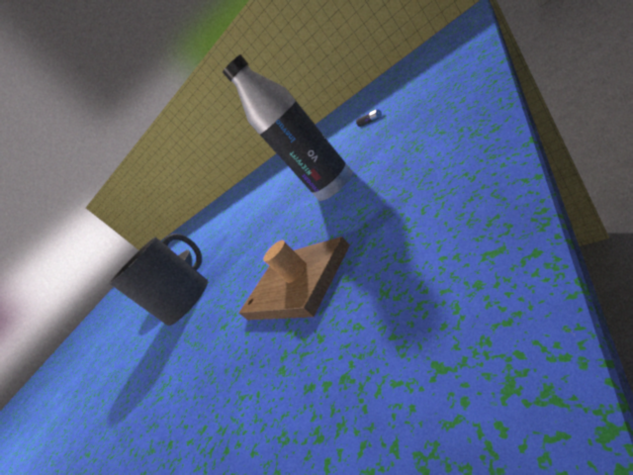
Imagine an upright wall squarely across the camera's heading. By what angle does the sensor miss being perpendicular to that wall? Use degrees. 68
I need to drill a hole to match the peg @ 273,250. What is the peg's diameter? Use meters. 0.026
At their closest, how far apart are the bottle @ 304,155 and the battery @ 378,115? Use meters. 0.129
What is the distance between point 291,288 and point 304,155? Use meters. 0.184
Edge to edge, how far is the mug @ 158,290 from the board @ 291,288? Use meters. 0.191
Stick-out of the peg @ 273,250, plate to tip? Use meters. 0.031
